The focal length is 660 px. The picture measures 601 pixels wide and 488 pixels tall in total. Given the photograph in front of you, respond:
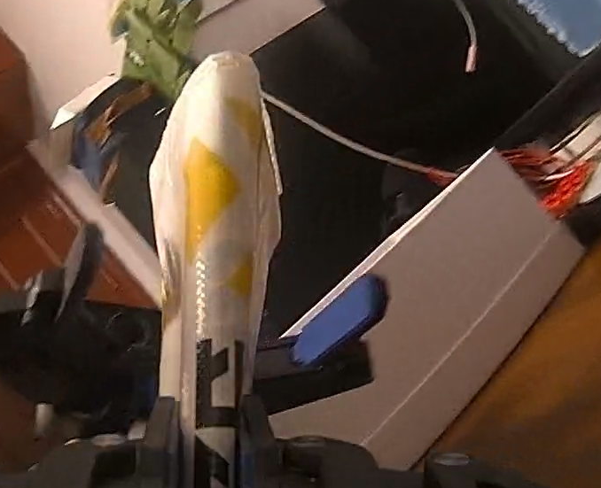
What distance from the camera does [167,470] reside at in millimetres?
94

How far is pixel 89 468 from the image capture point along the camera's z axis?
0.083 meters

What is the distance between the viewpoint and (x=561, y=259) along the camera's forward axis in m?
0.350

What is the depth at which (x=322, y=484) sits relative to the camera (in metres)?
0.086

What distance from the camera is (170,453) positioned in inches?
3.94

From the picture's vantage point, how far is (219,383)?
4.56 inches

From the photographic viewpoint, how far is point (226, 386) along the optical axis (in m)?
0.116
